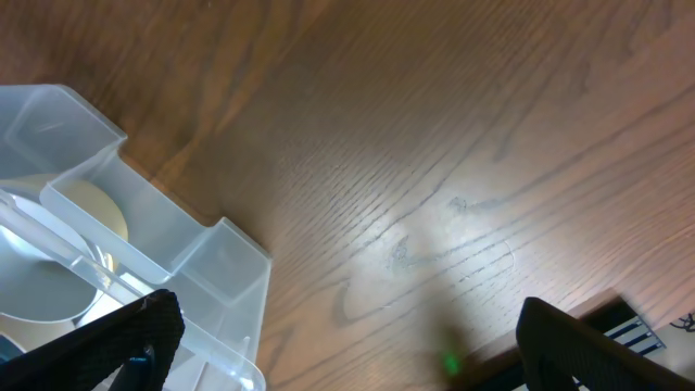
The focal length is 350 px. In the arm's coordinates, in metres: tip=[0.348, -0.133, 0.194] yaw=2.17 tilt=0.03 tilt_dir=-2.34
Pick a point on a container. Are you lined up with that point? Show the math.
Container: pixel (85, 189)
Spot straight below the gripper: (347, 138)
Offset right in the image: about -0.216 m
Offset up in the image: about -0.040 m
Image right, in the arm's axes = (cos(yaw), sin(yaw)) = (cos(2.17), sin(2.17)) = (-0.564, 0.826)
Image up, in the arm's axes = (-sin(yaw), cos(yaw)) = (-0.826, -0.564)
Move = offset right * image right + offset up * image up = -0.216 * (-0.564, 0.826) + (-0.040) * (-0.826, -0.564) = (0.155, -0.156) m
Goal = tip + move = (0.348, -0.133) + (0.155, -0.156) = (0.503, -0.289) m
Length of the move = sqrt(0.155^2 + (-0.156)^2) = 0.220 m
Lined up (within 0.02 m)? 0.220 >= 0.02, so no
